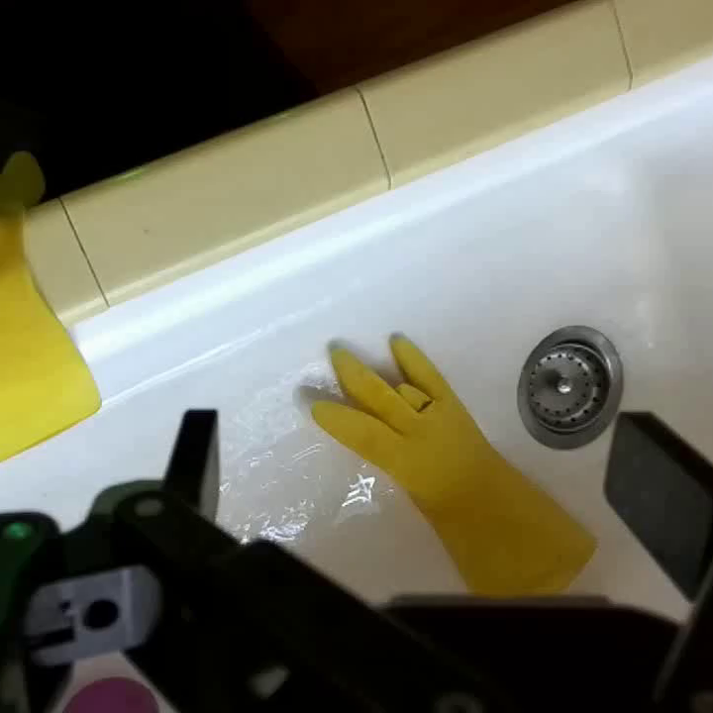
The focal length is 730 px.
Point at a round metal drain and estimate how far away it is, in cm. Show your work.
Pixel: (569, 377)
Opposite edges: (570, 327), (570, 448)
Apparent size = 448 − 327 = 121 px
True size ≈ 11.0 cm
Depth = focal length × true size ÷ apparent size = 730 × 11.0 ÷ 121 = 66.4 cm
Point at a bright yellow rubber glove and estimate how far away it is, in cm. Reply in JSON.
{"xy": [517, 543], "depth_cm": 63.1}
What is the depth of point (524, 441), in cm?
64.2
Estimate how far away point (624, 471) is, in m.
0.154
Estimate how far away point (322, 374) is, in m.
0.571
